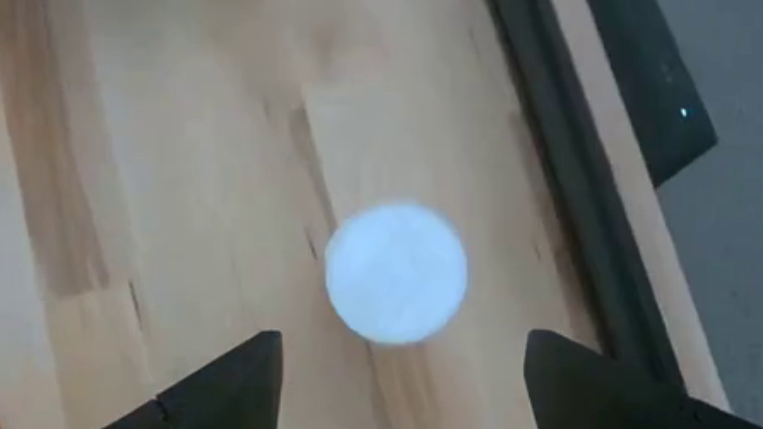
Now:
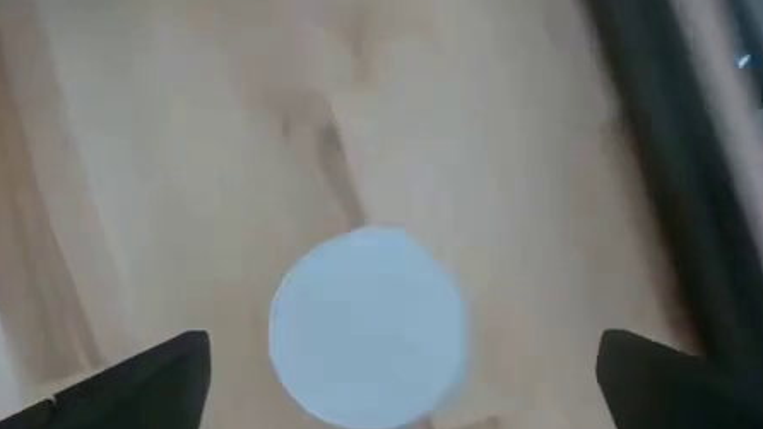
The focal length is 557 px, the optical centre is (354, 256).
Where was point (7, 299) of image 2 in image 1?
[38, 231]
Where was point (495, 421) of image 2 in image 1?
[417, 345]
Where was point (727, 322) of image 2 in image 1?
[595, 271]
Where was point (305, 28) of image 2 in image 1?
[287, 41]
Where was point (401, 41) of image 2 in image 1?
[359, 55]
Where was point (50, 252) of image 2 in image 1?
[76, 196]
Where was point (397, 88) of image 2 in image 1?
[354, 88]
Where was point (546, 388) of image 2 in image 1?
[459, 322]
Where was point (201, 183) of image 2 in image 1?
[198, 151]
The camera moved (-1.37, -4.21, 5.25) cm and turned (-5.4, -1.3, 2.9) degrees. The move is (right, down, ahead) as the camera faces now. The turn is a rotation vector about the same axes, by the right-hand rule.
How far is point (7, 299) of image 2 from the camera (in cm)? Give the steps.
In image 1: (38, 231)
Lens distortion: small
With the camera's turn undone = (38, 231) rotated by (5.4, 1.3, -2.9) degrees = (50, 194)
Disparity in y = 194 - 299 = -105 px
Pixels from centre = 194 - 256 = -62 px
Depth = (focal length · move down - pixels from centre · move ahead) / disparity = (557 · (-4.21) - (-62) · 5.25) / (-105) = (-2344.97 - (-325.5)) / (-105) = -2019.47 / (-105) = 19.2 cm
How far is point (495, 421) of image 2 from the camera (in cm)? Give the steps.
In image 1: (417, 345)
Lens distortion: small
With the camera's turn undone = (417, 345) rotated by (5.4, 1.3, -2.9) degrees = (432, 288)
Disparity in y = 288 - 421 = -133 px
Pixels from centre = 288 - 256 = 32 px
Depth = (focal length · move down - pixels from centre · move ahead) / disparity = (557 · (-4.21) - 32 · 5.25) / (-133) = (-2344.97 - 168) / (-133) = -2512.97 / (-133) = 18.9 cm
